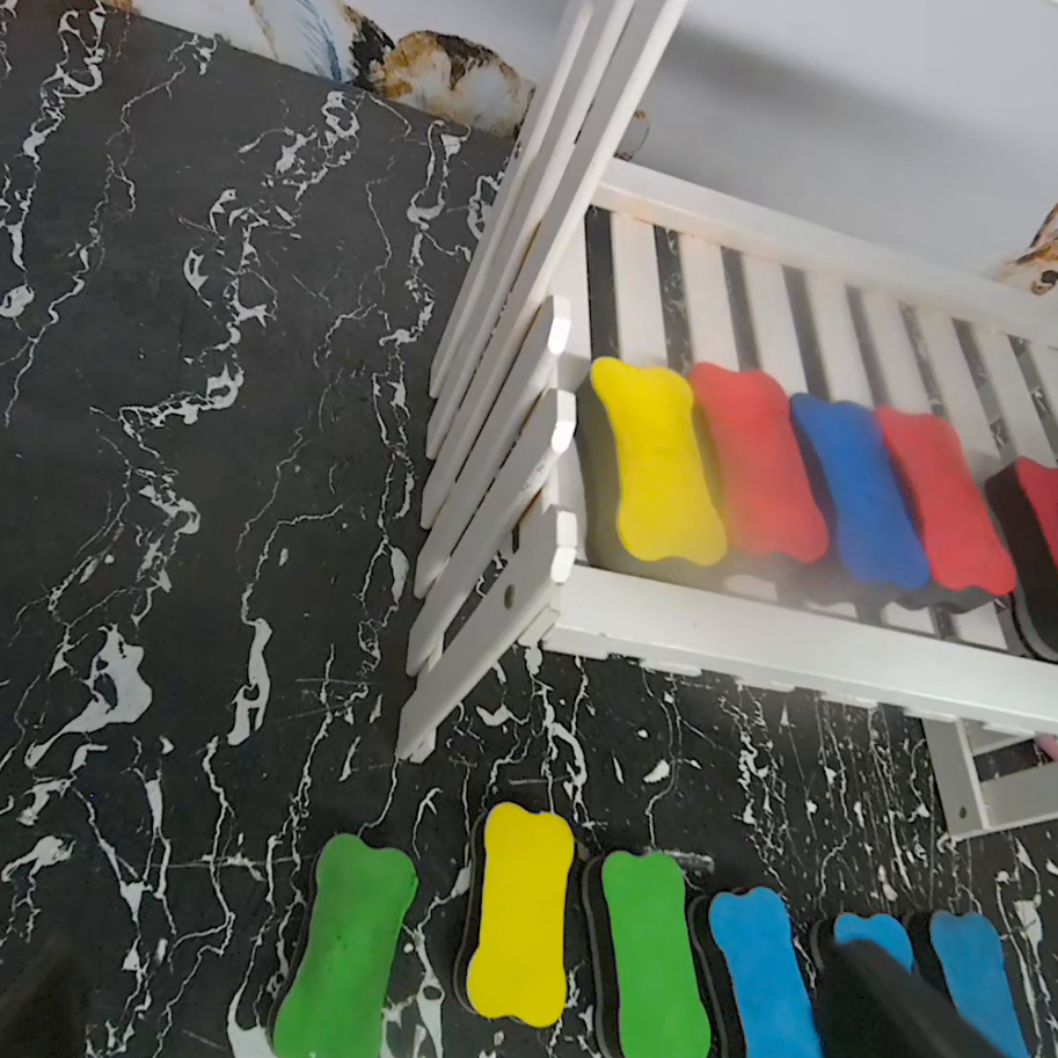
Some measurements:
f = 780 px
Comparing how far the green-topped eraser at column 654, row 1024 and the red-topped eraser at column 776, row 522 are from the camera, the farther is the green-topped eraser.
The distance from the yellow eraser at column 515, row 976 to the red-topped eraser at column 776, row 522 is seven inches.
